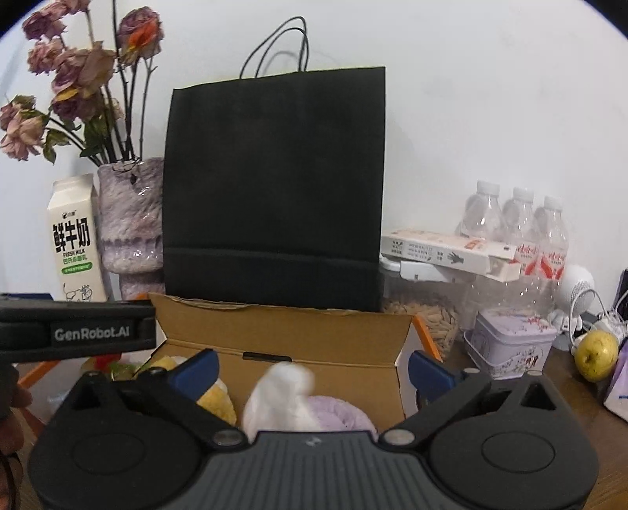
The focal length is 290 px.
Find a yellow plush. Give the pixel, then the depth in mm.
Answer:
(215, 404), 192 mm

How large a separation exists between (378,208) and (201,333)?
0.25m

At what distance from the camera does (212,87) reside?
0.865 ft

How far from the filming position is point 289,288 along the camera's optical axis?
1.036ft

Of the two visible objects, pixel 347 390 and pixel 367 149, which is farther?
pixel 347 390

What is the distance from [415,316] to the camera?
0.29 meters

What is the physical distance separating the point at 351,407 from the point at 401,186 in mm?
304

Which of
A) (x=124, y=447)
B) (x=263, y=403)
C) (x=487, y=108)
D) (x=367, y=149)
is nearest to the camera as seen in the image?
(x=124, y=447)

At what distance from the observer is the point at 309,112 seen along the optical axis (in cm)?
25.6

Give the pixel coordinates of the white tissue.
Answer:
[281,396]

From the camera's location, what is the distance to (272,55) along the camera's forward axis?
0.33 metres

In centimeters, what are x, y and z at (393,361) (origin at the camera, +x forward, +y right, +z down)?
(32.3, 9.1, 9.1)

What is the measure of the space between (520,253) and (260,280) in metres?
0.35

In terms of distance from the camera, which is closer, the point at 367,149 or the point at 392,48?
the point at 367,149

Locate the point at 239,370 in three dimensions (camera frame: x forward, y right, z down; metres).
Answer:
(0.316, -0.087, 0.100)

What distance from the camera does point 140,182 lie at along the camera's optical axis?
0.988 ft

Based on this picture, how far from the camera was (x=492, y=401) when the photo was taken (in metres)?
0.07

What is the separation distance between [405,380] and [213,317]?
22.7cm

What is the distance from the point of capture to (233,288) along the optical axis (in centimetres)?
32.6
